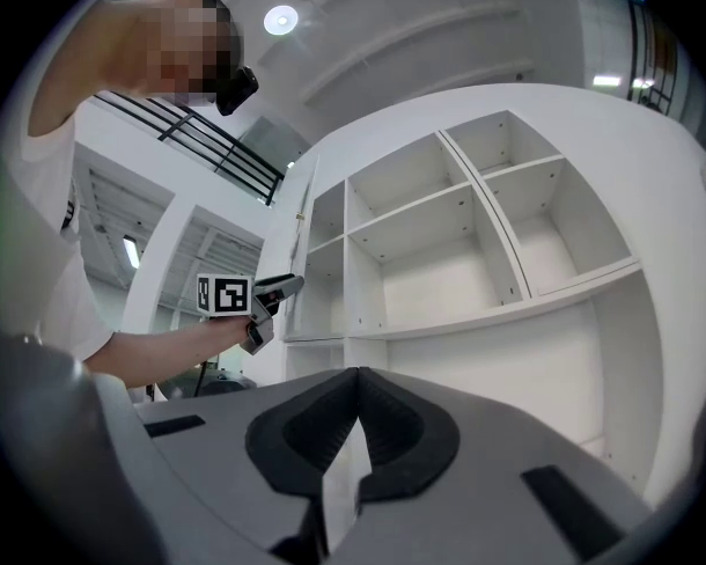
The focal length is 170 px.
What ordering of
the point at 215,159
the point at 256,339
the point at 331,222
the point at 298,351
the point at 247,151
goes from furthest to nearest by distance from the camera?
the point at 247,151 → the point at 215,159 → the point at 331,222 → the point at 298,351 → the point at 256,339

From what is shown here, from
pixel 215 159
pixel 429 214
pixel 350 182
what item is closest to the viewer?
pixel 429 214

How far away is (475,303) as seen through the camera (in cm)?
47.4

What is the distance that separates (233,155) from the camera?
1.786 metres

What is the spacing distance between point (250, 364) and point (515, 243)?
5.243 feet

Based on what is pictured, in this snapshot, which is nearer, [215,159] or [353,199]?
[353,199]

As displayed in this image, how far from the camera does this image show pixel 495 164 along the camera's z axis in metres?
0.530

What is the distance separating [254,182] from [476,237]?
2.673 meters

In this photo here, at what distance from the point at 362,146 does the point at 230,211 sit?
1.404 meters

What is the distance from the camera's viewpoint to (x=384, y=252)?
2.152 feet

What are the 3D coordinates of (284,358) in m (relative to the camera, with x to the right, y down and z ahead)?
(-0.240, 0.264, 0.560)

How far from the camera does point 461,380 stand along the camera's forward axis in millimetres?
428

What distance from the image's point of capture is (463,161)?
382mm

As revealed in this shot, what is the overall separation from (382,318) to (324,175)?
1.423m

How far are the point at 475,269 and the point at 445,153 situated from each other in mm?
426

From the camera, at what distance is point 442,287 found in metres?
0.554

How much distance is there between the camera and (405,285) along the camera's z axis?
2.095 ft

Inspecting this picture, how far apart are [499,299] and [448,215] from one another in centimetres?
28.9

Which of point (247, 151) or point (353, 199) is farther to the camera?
point (247, 151)

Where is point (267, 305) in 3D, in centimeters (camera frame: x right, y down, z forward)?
(-15.9, 4.2, 30.7)

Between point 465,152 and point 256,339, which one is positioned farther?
point 465,152

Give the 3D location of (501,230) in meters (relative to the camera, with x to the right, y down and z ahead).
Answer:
(0.307, -0.106, 0.286)

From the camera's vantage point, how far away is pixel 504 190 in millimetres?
346
